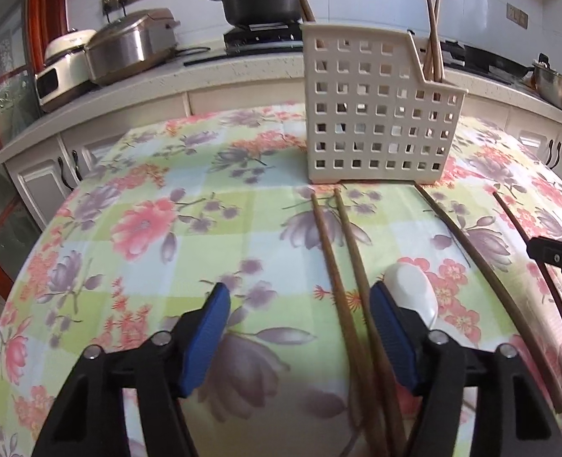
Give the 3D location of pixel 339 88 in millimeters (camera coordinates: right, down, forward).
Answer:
(46, -112, 183)

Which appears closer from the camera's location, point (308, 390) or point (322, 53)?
point (308, 390)

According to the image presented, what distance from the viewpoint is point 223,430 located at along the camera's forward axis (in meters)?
0.10

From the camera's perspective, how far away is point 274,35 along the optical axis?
51.7cm

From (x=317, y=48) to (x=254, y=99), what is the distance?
303 mm

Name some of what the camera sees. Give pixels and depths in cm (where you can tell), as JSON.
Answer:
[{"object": "cream perforated basket", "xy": [368, 113], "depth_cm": 19.2}, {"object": "brown chopstick", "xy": [516, 219], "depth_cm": 19.1}, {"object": "steel bowl", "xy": [561, 88]}, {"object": "floral cloth", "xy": [154, 219], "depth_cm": 23.1}, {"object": "white spoon", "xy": [410, 286], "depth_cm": 13.8}, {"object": "steel cooker", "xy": [133, 46], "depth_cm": 49.7}]

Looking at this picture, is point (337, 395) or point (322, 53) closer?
point (337, 395)

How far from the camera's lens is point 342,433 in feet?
0.32

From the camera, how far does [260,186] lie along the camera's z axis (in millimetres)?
254

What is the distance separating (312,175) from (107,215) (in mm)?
230

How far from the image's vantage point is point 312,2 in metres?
0.68

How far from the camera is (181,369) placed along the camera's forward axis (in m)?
0.07

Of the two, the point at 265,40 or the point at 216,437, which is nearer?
the point at 216,437

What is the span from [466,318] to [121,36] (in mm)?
865

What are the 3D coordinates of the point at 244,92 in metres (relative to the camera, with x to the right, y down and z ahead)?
(-0.070, -0.245, 0.421)

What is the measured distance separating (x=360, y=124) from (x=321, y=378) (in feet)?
0.63

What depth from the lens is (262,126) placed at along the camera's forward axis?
37.2cm

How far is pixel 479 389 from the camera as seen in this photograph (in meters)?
0.05
